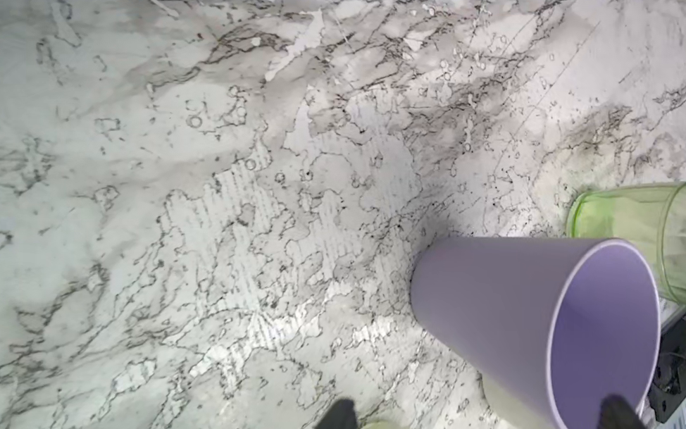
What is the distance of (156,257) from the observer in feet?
0.798

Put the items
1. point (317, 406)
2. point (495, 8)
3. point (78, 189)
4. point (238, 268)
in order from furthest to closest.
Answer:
point (495, 8), point (317, 406), point (238, 268), point (78, 189)

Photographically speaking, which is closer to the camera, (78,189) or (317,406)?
(78,189)

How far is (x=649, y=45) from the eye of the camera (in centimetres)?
38.9

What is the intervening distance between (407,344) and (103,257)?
0.540 feet

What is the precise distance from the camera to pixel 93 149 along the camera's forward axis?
229mm

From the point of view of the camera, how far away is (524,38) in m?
0.321

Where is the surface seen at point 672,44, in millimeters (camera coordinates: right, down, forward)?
(336, -161, 406)

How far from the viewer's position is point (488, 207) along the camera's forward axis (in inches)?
12.61

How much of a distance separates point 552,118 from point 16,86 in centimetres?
31.1

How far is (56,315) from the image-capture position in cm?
23.2

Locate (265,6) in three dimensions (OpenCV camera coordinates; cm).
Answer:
(-3.7, -9.9, 24.9)

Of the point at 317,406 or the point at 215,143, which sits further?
the point at 317,406

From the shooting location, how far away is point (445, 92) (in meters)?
0.297

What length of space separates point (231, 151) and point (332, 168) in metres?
0.053

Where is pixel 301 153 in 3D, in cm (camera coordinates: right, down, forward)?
(-1.9, -3.1, 26.4)

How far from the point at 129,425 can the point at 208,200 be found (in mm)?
94

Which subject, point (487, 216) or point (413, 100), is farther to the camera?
point (487, 216)

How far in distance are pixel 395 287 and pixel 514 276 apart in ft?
0.311

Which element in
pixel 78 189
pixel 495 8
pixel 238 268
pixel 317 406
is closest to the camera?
pixel 78 189

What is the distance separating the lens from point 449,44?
29.5 centimetres

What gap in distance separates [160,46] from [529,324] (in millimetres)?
199

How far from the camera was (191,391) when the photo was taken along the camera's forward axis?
255mm
